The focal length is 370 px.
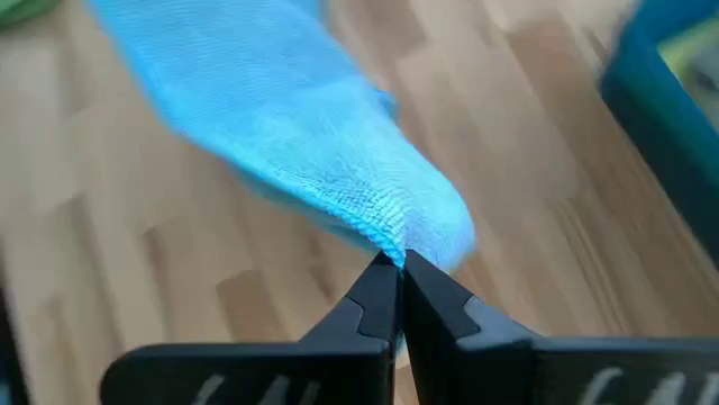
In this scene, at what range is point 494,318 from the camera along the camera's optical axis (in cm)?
6.5

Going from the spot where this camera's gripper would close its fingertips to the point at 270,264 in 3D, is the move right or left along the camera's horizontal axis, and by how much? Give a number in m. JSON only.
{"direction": "left", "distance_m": 0.077}

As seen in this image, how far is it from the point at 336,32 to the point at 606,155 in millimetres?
207

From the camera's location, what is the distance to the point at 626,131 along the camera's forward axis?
0.745 ft

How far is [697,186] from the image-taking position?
19.0cm

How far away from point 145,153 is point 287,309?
0.18m

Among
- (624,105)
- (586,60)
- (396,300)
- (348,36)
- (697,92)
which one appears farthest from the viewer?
(348,36)

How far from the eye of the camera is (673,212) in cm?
21.8

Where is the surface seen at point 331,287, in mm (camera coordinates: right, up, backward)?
(-21, -58, -253)

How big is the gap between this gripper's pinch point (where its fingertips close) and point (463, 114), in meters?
0.17

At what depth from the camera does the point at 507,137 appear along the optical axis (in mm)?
242

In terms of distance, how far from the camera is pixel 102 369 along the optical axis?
28.1cm

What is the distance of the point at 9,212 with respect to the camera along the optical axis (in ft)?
1.05

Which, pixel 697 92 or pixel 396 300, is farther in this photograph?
pixel 697 92

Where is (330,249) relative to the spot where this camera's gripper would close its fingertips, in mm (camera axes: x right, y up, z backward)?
(-32, -13, -148)

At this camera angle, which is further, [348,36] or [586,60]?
[348,36]

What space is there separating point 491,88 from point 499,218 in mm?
90

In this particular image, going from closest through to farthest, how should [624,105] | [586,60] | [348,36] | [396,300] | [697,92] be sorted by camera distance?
1. [396,300]
2. [697,92]
3. [624,105]
4. [586,60]
5. [348,36]

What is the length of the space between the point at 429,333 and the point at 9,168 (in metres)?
0.42

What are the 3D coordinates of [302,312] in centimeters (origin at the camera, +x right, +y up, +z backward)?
(-4.1, -7.6, -25.5)

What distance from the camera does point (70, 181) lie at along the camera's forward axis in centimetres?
31.0

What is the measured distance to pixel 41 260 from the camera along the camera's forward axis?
30.6 centimetres

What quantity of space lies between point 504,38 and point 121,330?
0.36m

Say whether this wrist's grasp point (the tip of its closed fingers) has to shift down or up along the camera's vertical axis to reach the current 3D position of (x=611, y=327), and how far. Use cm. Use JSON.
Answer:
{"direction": "down", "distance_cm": 5.6}

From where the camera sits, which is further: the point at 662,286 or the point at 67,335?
the point at 67,335

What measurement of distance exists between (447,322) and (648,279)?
220 millimetres

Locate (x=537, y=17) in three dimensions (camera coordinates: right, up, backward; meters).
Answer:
(0.121, 0.128, -0.248)
